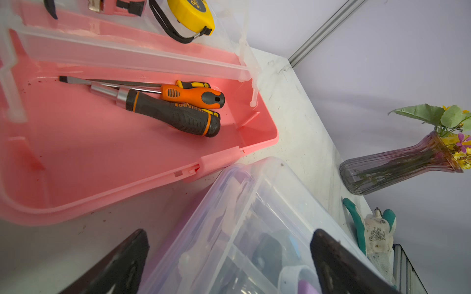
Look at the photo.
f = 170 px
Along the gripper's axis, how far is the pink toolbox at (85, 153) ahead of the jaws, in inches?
3.0in
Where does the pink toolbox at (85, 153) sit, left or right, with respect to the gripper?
Left
